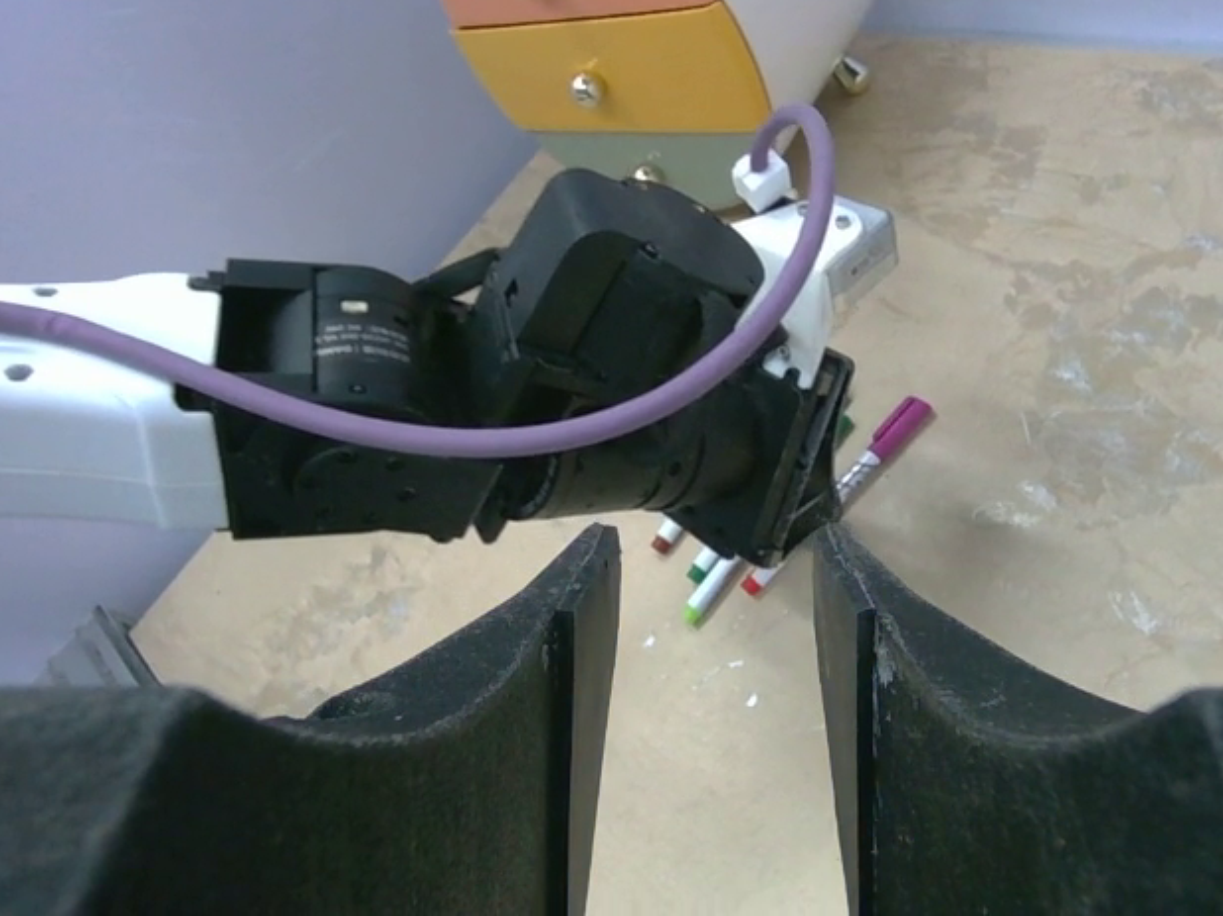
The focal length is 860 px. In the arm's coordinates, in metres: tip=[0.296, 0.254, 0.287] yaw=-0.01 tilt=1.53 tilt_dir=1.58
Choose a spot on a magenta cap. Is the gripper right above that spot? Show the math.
Magenta cap: pixel (909, 416)
Going straight down, the gripper lands at: (986, 846)
Gap right in the picture ~ -0.001 m
Gap up in the picture ~ 0.213 m
Picture right, in the arm's axes = (cos(yaw), sin(yaw)) = (cos(-0.01), sin(-0.01)) = (1.000, -0.010)
Picture up, in the arm's axes = (-sin(yaw), cos(yaw)) = (0.010, 1.000)
Move = gap right * picture right + gap up * picture up = -0.001 * (1.000, -0.010) + 0.213 * (0.010, 1.000) = (0.001, 0.213) m
Target = tip + move = (0.296, 0.254) + (0.001, 0.213) = (0.297, 0.467) m
Length of the move = sqrt(0.001**2 + 0.213**2) = 0.213 m
Lined up (within 0.02 m)? 0.213 >= 0.02, so no
